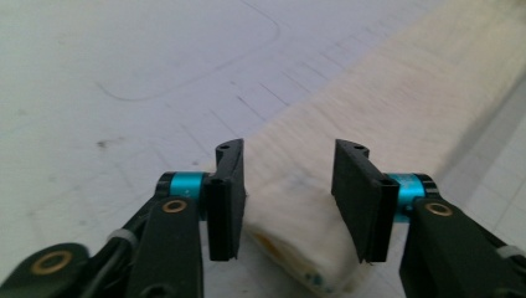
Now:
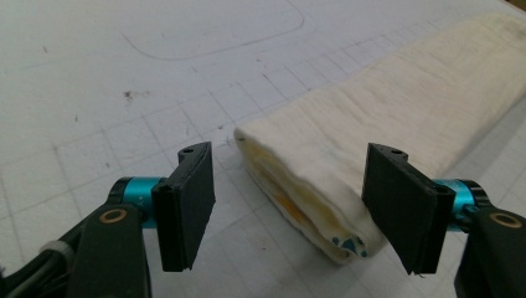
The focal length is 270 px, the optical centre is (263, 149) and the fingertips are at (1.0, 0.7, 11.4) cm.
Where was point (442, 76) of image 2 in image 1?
[429, 66]
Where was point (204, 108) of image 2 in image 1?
[178, 145]
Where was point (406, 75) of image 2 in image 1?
[386, 74]
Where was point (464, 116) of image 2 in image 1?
[452, 112]
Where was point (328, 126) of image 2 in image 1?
[298, 152]
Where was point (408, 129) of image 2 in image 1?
[387, 142]
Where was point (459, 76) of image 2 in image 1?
[448, 64]
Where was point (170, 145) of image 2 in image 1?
[145, 191]
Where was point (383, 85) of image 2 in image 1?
[361, 91]
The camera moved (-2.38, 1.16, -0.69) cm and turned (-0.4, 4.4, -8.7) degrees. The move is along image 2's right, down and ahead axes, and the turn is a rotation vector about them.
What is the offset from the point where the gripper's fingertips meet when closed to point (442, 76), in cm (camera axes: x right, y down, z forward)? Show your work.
Match in image 1: (429, 66)
Lens distortion: small
Corrected for the turn = (429, 66) rotated by (0.4, -4.4, 8.7) degrees = (412, 91)
Parallax in x = 412 - 442 = -30 px
Pixels from centre = 412 - 263 = 149 px
Depth = (focal length * move right - pixels from centre * move ahead) / parallax = (270 * (-2.38) - 149 * (-0.69)) / (-30) = (-642.6 - (-102.81)) / (-30) = -539.79 / (-30) = 18.0 cm
Right of the camera ≈ 12.1 cm
Down from the camera ≈ -4.9 cm
From the fingertips = (right, down, depth) - fingertips = (12.1, -4.9, 18.0) - (1.0, 0.7, 11.4) = (11.1, -5.6, 6.6) cm
Between the fingers? no
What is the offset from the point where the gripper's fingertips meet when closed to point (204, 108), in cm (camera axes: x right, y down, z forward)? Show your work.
Match in image 1: (178, 145)
Lens distortion: small
Corrected for the turn = (178, 145) rotated by (0.4, -4.4, 8.7) degrees = (156, 128)
Parallax in x = 156 - 204 = -48 px
Pixels from centre = 156 - 263 = -107 px
Depth = (focal length * move right - pixels from centre * move ahead) / parallax = (270 * (-2.38) - (-107) * (-0.69)) / (-48) = (-642.6 - 73.83) / (-48) = -716.43 / (-48) = 14.9 cm
Right of the camera = (x - centre x) * depth / focal length = (204 - 263) * 14.9 / 270 = -3.3 cm
Down from the camera = (y - centre y) * depth / focal length = (108 - 149) * 14.9 / 270 = -2.3 cm
From the fingertips = (right, down, depth) - fingertips = (-3.3, -2.3, 14.9) - (1.0, 0.7, 11.4) = (-4.3, -3.0, 3.5) cm
Between the fingers? no
